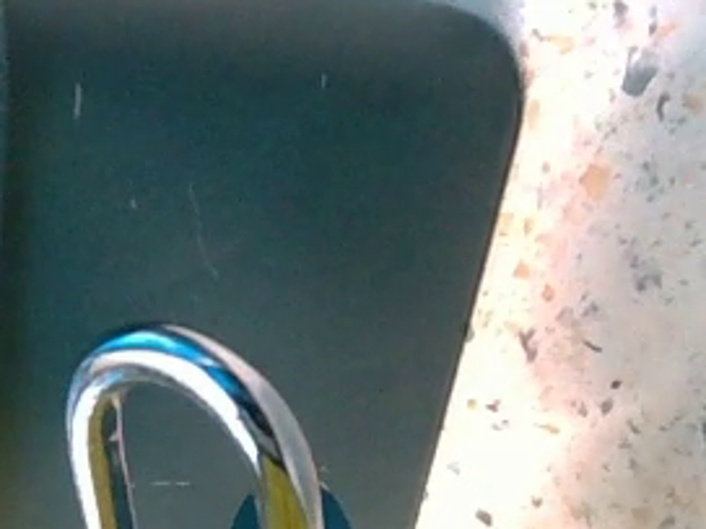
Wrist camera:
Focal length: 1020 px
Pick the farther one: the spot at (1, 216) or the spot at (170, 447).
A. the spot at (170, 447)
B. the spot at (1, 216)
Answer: A. the spot at (170, 447)
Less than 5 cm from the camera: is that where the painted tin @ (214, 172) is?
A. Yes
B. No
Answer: B. No
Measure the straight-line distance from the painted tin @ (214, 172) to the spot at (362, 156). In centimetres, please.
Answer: 1.7 cm
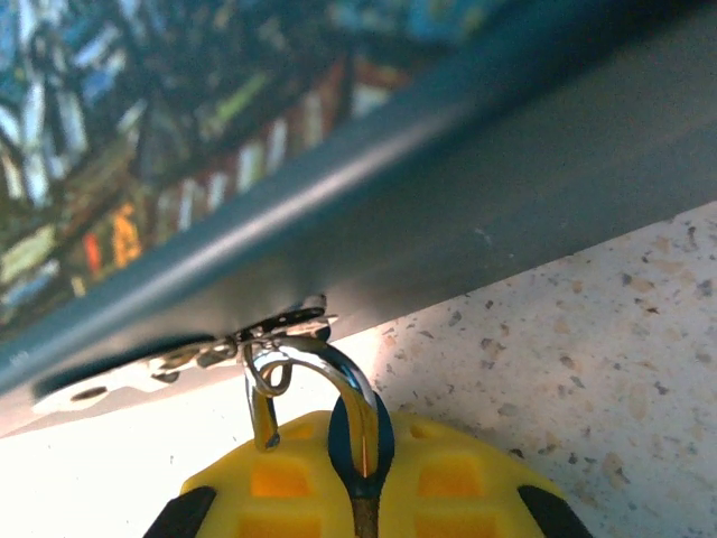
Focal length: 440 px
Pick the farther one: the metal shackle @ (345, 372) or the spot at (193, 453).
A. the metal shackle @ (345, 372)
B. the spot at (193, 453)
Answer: B. the spot at (193, 453)
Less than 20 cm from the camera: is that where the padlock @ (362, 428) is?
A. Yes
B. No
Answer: A. Yes
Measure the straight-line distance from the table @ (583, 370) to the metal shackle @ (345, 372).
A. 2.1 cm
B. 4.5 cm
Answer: B. 4.5 cm
